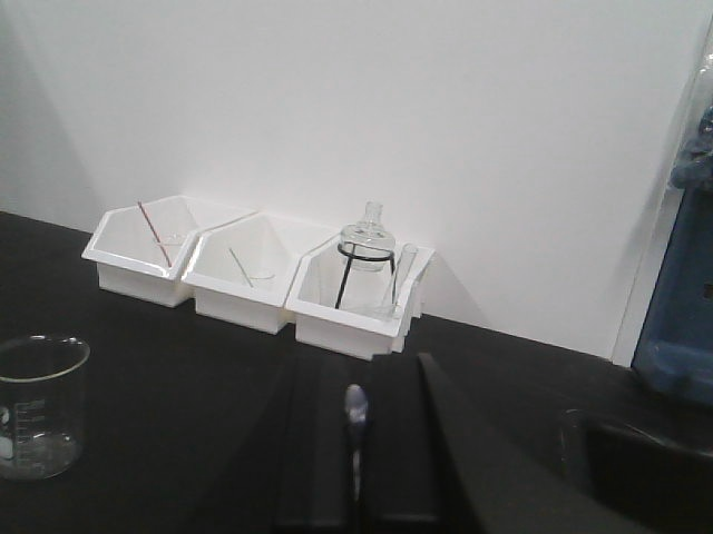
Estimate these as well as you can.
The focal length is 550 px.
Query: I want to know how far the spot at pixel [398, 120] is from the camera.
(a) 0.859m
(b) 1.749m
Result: (a) 0.859m
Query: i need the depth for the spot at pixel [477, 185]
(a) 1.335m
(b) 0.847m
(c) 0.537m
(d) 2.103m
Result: (b) 0.847m
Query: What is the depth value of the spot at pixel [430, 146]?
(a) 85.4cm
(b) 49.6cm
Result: (a) 85.4cm
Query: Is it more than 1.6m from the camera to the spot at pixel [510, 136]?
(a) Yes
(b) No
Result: (b) No
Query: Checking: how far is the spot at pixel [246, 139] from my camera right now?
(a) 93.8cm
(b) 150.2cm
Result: (a) 93.8cm
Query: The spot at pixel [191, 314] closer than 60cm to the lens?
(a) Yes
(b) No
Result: (b) No
